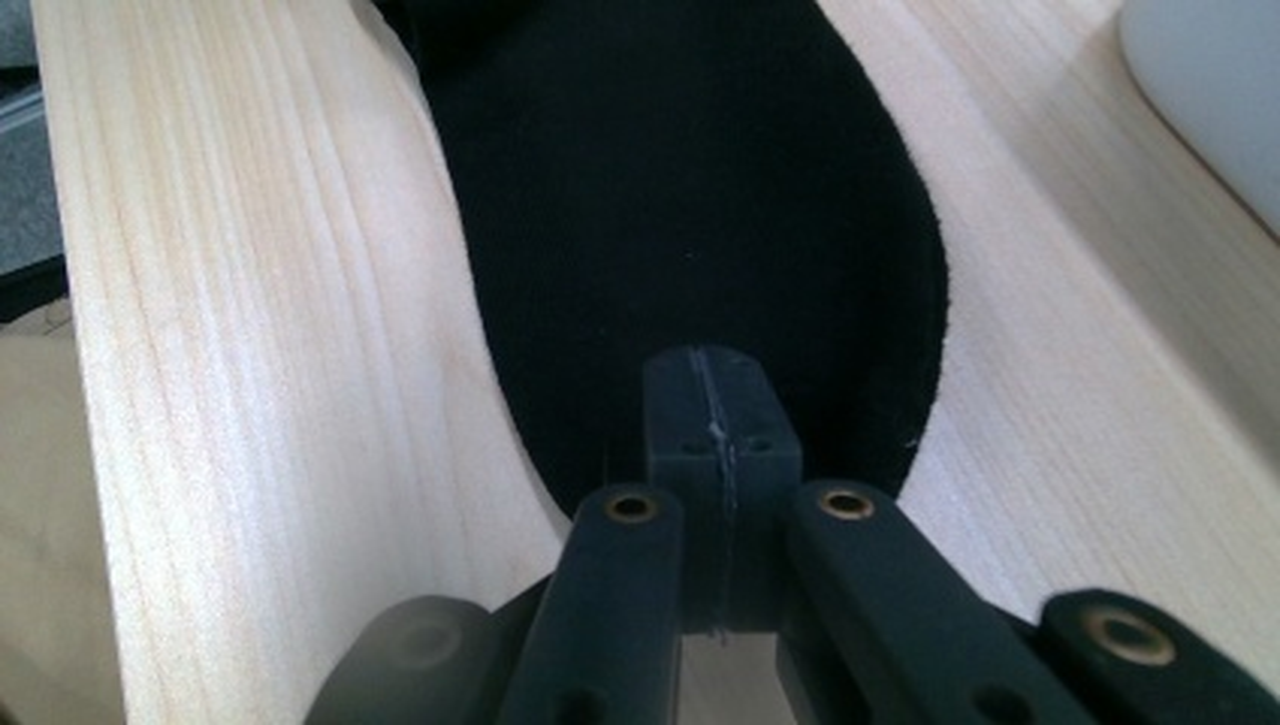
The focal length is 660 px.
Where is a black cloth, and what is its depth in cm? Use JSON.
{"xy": [689, 188], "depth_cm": 11.9}
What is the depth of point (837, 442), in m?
0.101
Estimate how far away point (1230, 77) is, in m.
0.111
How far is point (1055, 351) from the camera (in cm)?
11.6
